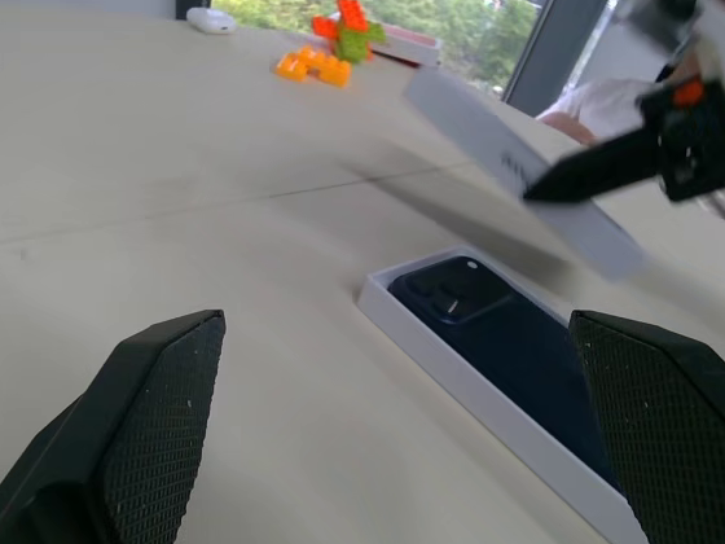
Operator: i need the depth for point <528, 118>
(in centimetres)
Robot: 72.7
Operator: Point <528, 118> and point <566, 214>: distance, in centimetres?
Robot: 48.5
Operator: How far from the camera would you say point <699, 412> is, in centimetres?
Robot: 6.6
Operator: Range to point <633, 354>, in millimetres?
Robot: 81
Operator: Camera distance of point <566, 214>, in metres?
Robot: 0.295
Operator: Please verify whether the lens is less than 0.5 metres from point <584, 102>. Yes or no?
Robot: no
